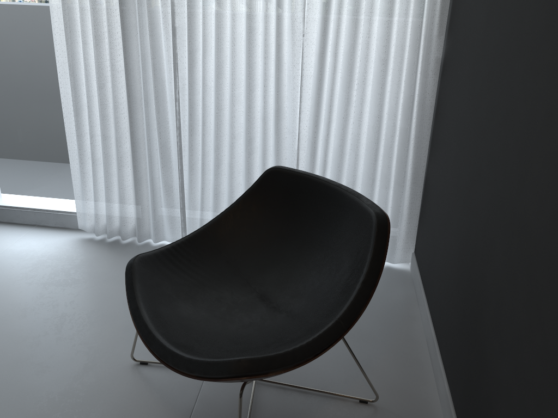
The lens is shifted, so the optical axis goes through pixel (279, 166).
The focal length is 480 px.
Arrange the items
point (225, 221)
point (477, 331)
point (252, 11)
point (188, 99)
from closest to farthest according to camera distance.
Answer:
1. point (477, 331)
2. point (225, 221)
3. point (252, 11)
4. point (188, 99)

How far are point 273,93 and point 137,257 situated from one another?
1041mm

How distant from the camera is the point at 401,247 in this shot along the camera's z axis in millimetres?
2496

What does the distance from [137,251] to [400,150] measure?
1.48 meters

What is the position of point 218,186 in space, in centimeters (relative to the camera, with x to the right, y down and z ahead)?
(-31, 11, 249)

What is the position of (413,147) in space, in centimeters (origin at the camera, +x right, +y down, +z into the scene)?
(65, -9, 232)

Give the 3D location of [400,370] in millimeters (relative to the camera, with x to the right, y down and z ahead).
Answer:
(467, 785, 1847)

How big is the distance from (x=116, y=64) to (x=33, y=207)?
108cm

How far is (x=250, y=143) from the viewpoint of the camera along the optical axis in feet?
7.79

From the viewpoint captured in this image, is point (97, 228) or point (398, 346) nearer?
point (398, 346)

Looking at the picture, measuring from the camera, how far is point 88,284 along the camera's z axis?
2301 mm

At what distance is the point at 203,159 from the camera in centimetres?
245

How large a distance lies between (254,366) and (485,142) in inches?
36.5

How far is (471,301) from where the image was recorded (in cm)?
147

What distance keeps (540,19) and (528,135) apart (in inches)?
10.6

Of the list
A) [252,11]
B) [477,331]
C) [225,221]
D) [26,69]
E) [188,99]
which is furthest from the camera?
[26,69]

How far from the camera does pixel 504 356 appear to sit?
3.85ft

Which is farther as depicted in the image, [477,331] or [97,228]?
[97,228]

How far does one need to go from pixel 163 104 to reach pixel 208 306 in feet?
3.64

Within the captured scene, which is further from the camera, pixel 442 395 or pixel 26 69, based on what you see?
pixel 26 69

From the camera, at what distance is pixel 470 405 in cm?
140

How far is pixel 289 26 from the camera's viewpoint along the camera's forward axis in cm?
219

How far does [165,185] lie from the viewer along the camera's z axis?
2525 mm
